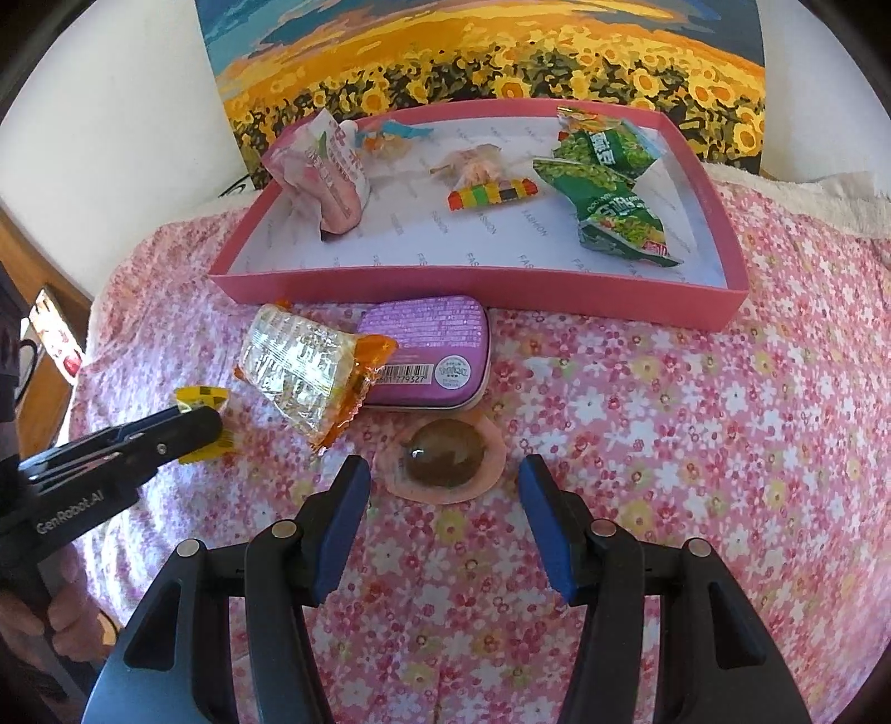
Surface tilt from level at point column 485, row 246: 3°
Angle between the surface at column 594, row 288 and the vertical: 9°
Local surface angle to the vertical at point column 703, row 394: 90°
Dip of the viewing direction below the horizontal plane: 59°
